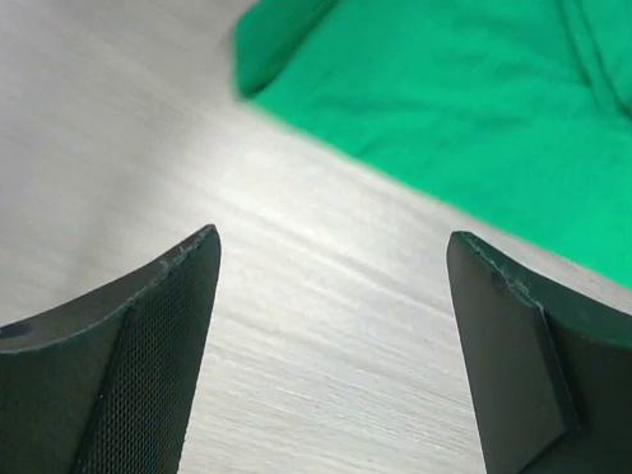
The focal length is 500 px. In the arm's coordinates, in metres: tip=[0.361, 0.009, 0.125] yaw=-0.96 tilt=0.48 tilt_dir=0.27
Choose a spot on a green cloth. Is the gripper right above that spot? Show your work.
Green cloth: pixel (524, 41)
Spot straight below the gripper: (300, 122)
Offset right in the image ~ 0.113 m
Offset up in the image ~ 0.037 m
Image right, in the arm's axes = (cos(yaw), sin(yaw)) = (cos(-0.96), sin(-0.96)) = (0.574, -0.819)
Image up, in the arm's axes = (-sin(yaw), cos(yaw)) = (0.819, 0.574)
Move = offset right * image right + offset up * image up = 0.113 * (0.574, -0.819) + 0.037 * (0.819, 0.574) = (0.095, -0.071) m
Target = tip + move = (0.361, 0.009) + (0.095, -0.071) = (0.456, -0.062) m
Length of the move = sqrt(0.095**2 + (-0.071)**2) = 0.119 m
Lined up (within 0.02 m)? 0.119 >= 0.02, so no
